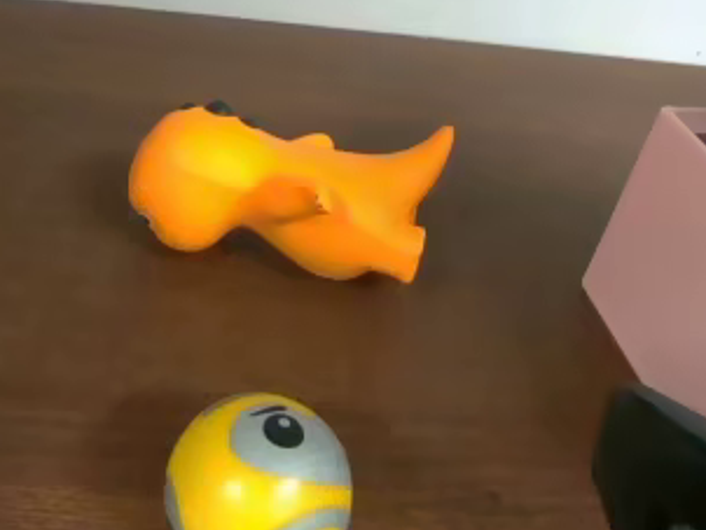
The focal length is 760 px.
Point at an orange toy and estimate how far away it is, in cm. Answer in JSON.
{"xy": [326, 201], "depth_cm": 32.4}
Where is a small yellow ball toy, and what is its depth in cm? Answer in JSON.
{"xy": [258, 465], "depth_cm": 21.3}
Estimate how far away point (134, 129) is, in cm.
46.3
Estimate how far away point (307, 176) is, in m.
0.334
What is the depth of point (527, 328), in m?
0.349
